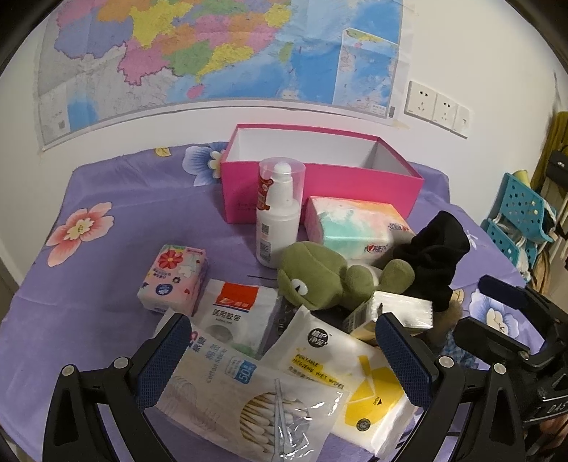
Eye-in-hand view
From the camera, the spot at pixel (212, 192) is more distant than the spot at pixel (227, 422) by 0.255 metres.
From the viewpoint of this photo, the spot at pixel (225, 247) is 0.258 metres away.
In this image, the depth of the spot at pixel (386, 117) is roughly 0.410 metres.
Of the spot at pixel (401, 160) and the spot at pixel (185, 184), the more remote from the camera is the spot at pixel (185, 184).
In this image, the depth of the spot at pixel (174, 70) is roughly 0.305 metres.
